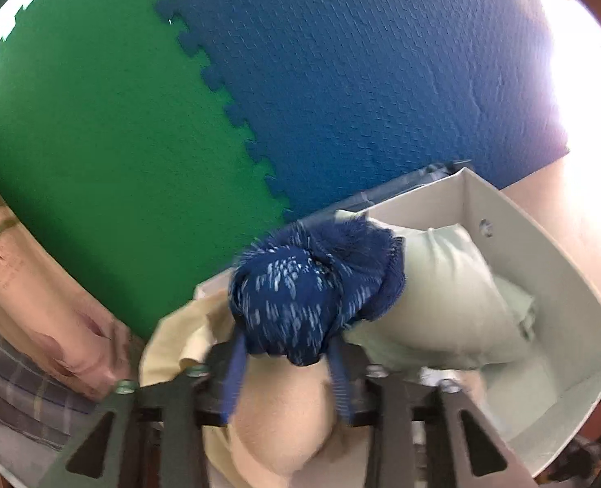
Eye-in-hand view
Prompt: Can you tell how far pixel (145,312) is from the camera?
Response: 564 mm.

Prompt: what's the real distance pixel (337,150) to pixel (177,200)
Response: 305 mm.

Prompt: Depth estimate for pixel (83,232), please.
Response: 403 mm.

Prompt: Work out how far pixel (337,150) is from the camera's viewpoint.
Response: 420 mm.

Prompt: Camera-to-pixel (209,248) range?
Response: 496 mm.

